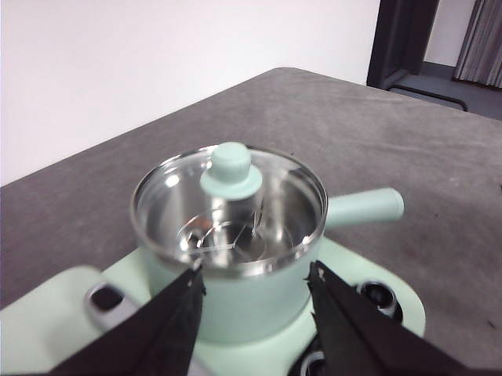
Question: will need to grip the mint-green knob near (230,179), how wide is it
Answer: 4 centimetres

